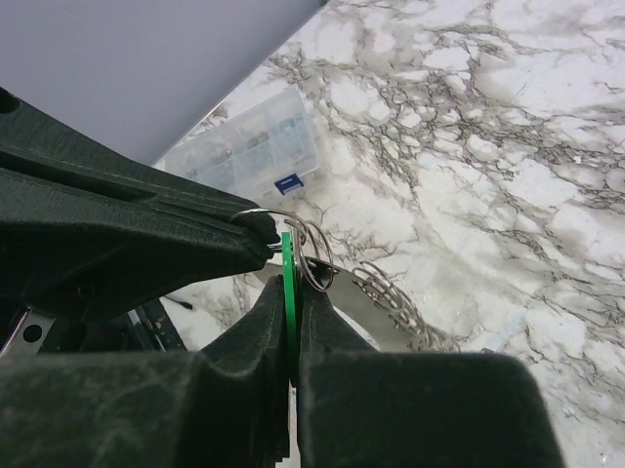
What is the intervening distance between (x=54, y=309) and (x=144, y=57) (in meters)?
0.544

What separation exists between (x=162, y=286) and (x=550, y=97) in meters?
0.417

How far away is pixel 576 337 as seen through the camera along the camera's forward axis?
28.3 cm

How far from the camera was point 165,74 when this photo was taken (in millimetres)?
590

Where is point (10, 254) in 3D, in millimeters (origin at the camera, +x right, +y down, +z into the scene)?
(-92, 5, 114)

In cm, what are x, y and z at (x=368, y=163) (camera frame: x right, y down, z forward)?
(6.0, -8.3, 43.4)

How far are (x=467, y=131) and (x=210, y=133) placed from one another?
32.5 centimetres

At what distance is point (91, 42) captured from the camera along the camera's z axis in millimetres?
511

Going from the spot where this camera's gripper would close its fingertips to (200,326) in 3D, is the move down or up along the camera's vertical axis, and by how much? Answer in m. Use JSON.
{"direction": "down", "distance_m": 0.079}

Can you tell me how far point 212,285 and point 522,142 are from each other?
1.186ft

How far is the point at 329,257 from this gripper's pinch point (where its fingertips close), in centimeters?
22.2

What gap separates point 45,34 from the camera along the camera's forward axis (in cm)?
47.8

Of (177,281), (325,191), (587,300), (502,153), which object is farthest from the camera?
(325,191)

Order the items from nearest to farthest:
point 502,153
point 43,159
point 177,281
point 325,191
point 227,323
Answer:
point 43,159 → point 177,281 → point 502,153 → point 227,323 → point 325,191

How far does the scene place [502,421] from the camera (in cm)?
2.9

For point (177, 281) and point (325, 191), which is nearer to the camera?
point (177, 281)

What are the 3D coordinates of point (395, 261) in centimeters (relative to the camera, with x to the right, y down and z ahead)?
(7.7, 2.4, 36.7)

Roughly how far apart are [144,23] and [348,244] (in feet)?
1.434

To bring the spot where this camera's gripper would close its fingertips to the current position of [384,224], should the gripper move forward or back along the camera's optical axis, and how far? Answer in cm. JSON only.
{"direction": "forward", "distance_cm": 24.1}

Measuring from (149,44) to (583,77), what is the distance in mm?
554

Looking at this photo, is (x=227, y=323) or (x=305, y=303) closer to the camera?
(x=305, y=303)

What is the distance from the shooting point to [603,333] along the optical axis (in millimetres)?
278

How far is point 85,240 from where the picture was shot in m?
0.104

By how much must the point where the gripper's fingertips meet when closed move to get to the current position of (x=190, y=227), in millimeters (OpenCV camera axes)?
(-27, -22, -47)

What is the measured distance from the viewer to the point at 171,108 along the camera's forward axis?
624 mm

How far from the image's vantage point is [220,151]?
486 millimetres

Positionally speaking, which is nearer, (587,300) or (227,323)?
(587,300)
